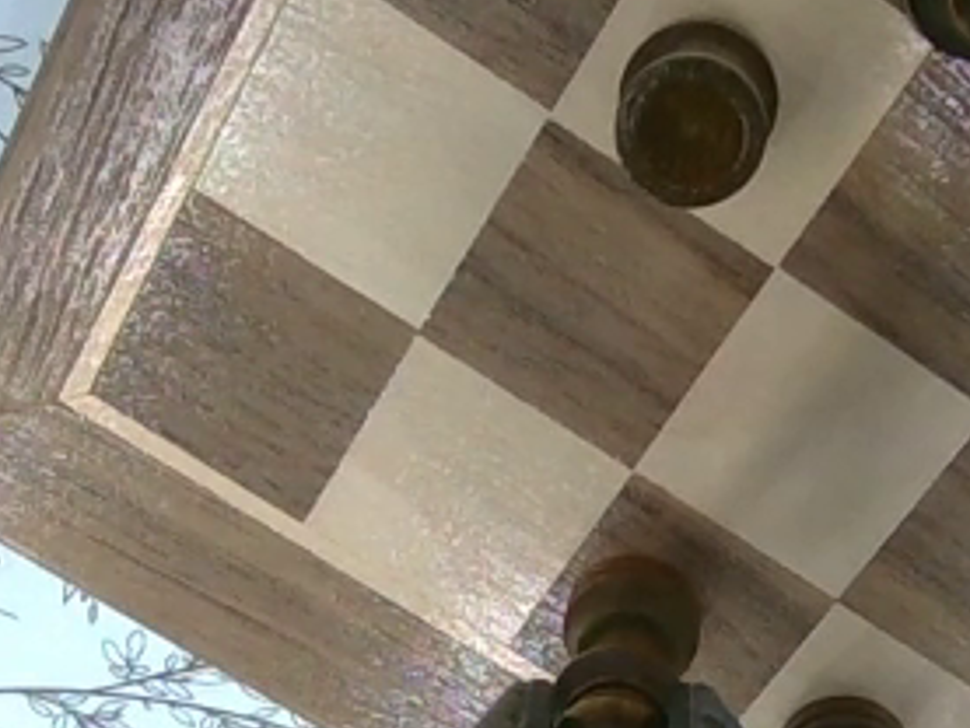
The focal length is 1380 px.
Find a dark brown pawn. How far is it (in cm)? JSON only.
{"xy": [695, 120], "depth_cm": 12.1}
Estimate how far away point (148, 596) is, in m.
0.181
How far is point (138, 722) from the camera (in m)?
0.218
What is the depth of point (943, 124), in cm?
14.9
